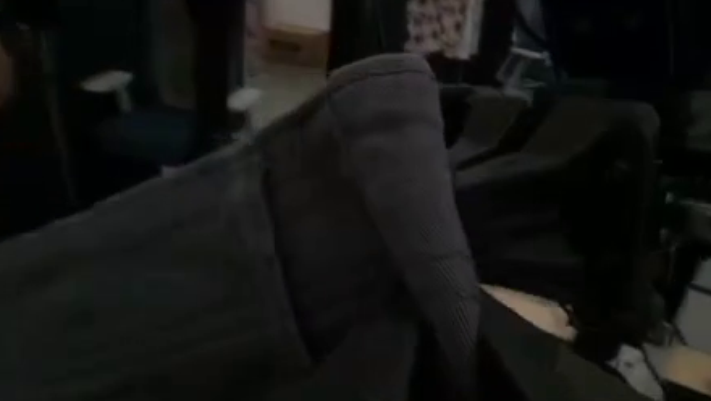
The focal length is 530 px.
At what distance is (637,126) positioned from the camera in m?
0.13

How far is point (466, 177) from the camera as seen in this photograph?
0.14m

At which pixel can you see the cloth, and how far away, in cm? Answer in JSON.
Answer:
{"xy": [265, 275], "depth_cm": 10.6}

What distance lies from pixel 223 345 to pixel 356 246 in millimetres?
36

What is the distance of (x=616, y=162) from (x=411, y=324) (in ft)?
0.29

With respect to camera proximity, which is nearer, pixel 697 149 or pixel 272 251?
pixel 272 251

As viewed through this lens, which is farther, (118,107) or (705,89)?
(118,107)

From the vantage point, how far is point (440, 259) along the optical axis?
0.295ft

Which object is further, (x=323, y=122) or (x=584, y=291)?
(x=584, y=291)

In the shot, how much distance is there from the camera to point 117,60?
246.7 cm

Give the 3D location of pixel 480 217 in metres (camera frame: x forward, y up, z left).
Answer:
(0.137, -0.005, -0.033)

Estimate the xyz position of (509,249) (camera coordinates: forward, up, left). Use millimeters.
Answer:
(143, -14, -43)

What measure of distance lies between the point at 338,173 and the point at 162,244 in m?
0.04

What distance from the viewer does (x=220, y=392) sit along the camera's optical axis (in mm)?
107

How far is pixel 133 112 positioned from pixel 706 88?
2.54 metres

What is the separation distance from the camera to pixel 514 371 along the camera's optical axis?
69 millimetres

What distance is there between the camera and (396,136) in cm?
9.5

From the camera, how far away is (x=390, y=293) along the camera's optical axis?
93 millimetres
